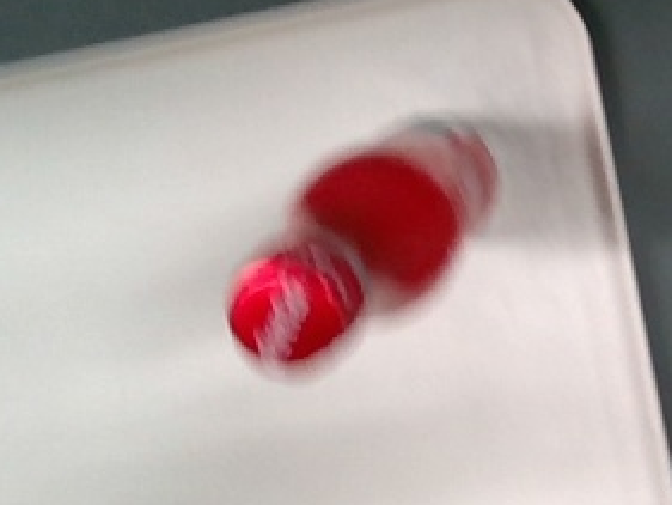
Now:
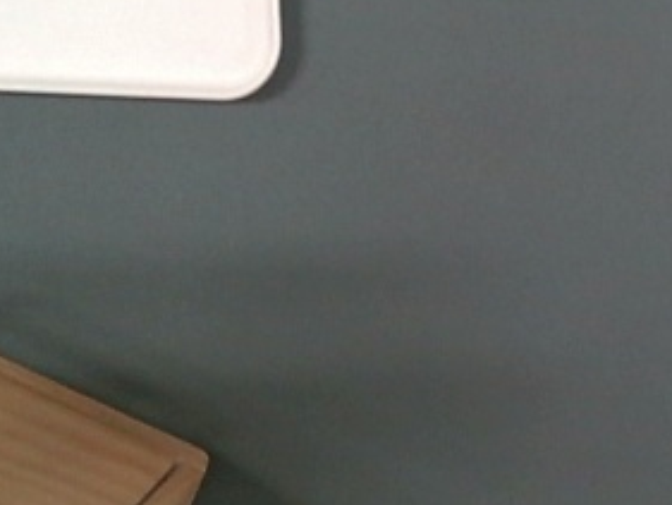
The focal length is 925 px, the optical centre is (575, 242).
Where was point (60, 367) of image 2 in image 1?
out of view
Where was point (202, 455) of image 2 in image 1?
out of view
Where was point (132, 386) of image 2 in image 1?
out of view
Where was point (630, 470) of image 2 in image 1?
out of view
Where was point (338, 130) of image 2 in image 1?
out of view
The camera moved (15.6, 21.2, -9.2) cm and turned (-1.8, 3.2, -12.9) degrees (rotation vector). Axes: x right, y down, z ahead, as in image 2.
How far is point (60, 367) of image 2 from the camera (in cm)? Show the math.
Match in image 1: out of view, so can't triangulate
Depth by eye ≈ 55.6 cm
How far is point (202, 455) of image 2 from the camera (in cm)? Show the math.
Match in image 1: out of view, so can't triangulate
Depth by eye ≈ 56.4 cm
